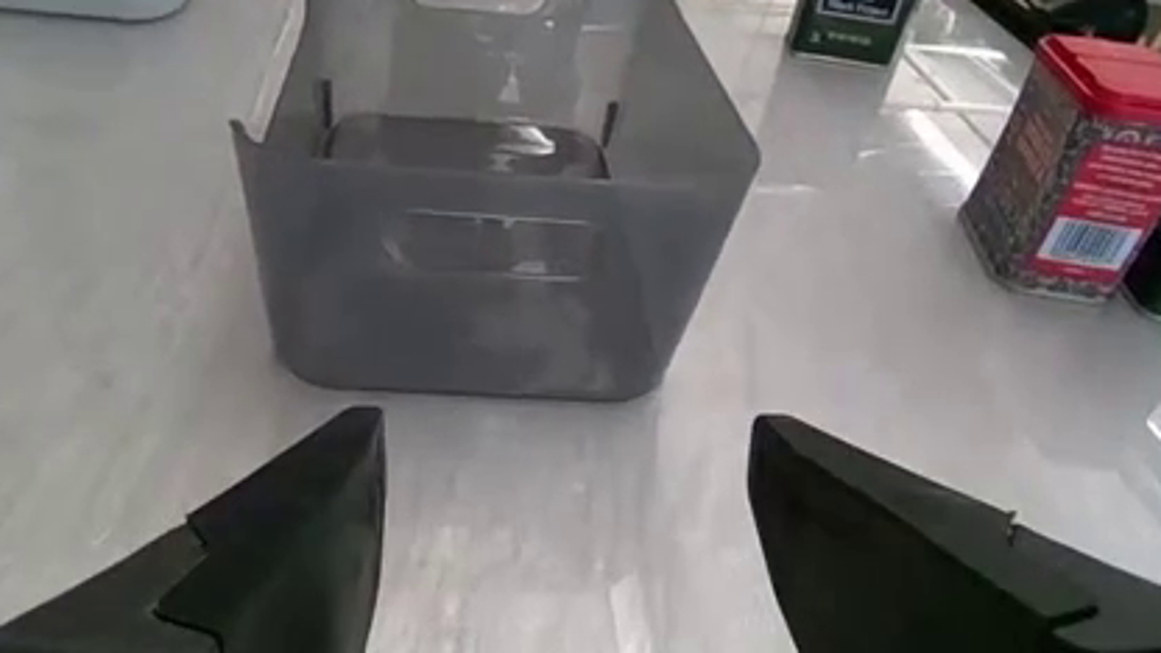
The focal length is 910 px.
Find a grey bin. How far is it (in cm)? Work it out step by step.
Pixel: (461, 233)
Edges: (237, 151), (753, 173)
Span in the image = sqrt((753 - 237)**2 + (173 - 151)**2) = 516 px
Physical span ~ 13.2 cm
Distance from the camera = focal length * physical span / span in the image = 910 * 13.2 / 516 = 23.3 cm
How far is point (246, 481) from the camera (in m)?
0.085
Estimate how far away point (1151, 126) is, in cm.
31.9
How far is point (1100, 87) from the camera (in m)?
0.325
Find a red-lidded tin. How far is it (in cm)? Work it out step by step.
Pixel: (1112, 124)
Edges: (1029, 288), (1149, 49)
Span in the image = sqrt((1149 - 1029)**2 + (288 - 49)**2) = 267 px
Physical span ~ 10.2 cm
Distance from the camera = focal length * physical span / span in the image = 910 * 10.2 / 267 = 34.8 cm
